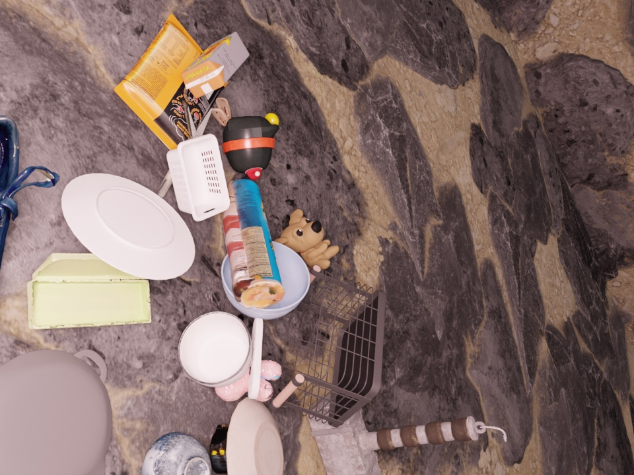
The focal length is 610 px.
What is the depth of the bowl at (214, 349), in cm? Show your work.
Edges: (215, 311), (215, 387)
True size ≈ 11.9 cm
Size in the image = 387 - 311 = 76 px
Distance from the camera = focal length * true size / size in the image = 610 * 11.9 / 76 = 95.5 cm
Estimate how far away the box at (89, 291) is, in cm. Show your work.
Edges: (27, 292), (149, 285)
True size ≈ 17.1 cm
Size in the image = sqrt((149 - 27)^2 + (292 - 285)^2) = 122 px
Distance from the camera = focal length * true size / size in the image = 610 * 17.1 / 122 = 85.5 cm
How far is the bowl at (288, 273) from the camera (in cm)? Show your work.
Edges: (221, 281), (310, 281)
True size ≈ 15.3 cm
Size in the image = 310 - 221 = 89 px
Distance from the camera = focal length * true size / size in the image = 610 * 15.3 / 89 = 104.9 cm
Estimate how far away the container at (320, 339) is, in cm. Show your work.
Edges: (326, 271), (327, 423)
True size ≈ 26.0 cm
Size in the image = sqrt((327 - 326)^2 + (423 - 271)^2) = 152 px
Distance from the camera = focal length * true size / size in the image = 610 * 26.0 / 152 = 104.3 cm
